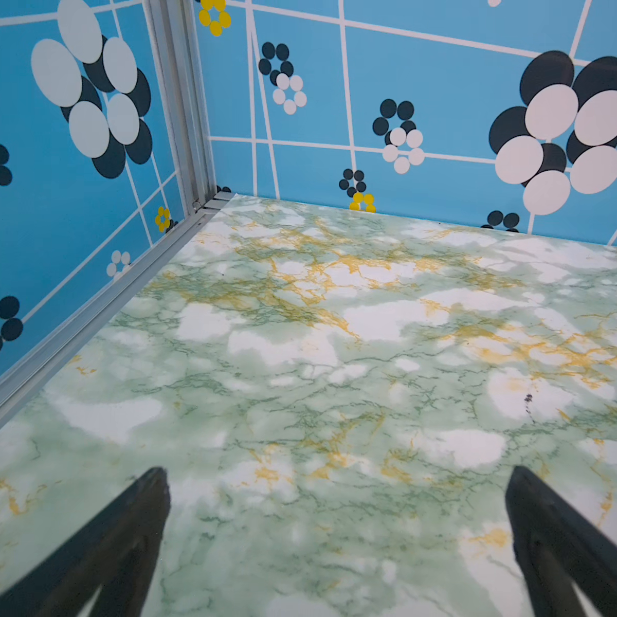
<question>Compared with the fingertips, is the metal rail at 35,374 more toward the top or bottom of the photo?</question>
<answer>top</answer>
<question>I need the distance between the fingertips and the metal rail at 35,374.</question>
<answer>roughly 269 mm</answer>
